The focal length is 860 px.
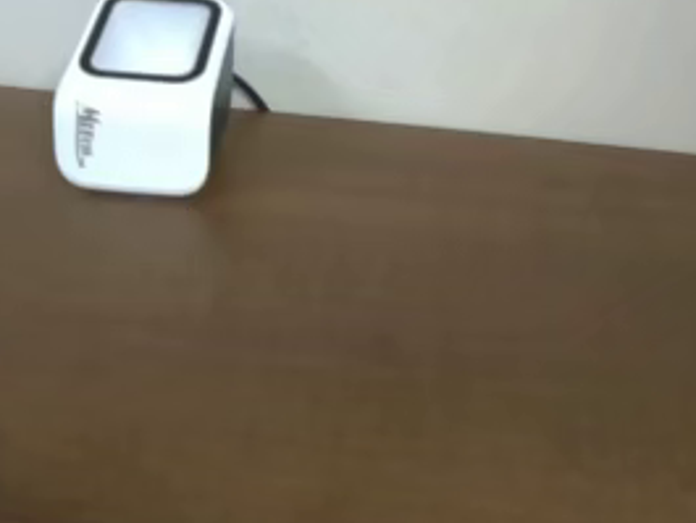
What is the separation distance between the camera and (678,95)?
59.9 cm

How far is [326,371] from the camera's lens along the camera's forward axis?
38.4 cm

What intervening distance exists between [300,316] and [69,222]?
0.155m

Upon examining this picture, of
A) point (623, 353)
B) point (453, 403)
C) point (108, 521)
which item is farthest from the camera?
point (623, 353)

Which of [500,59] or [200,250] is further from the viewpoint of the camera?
[500,59]

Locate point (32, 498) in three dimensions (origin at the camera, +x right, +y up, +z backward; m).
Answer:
(-0.113, -0.085, -0.315)

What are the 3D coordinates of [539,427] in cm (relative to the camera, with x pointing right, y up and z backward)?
(8.2, -7.0, -36.1)

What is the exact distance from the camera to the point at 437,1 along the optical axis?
22.90 inches

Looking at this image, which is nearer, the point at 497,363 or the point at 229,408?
the point at 229,408

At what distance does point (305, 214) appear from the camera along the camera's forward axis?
1.654 ft

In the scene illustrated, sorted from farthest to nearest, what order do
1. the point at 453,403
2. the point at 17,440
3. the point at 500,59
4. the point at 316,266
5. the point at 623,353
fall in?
the point at 500,59 → the point at 316,266 → the point at 623,353 → the point at 453,403 → the point at 17,440

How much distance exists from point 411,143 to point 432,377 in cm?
25.8

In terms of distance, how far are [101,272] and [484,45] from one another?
312mm

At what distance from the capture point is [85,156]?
0.500 meters

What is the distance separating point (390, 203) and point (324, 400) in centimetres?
18.6

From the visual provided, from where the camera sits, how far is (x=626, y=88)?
0.600 metres

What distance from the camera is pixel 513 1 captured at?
57.6 cm

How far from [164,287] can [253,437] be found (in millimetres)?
116

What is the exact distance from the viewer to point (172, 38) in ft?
1.689

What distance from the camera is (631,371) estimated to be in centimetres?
39.7

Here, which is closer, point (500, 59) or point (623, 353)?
point (623, 353)

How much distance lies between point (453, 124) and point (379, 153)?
0.257 feet

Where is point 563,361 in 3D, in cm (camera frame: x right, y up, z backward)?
(10.2, -4.7, -39.9)
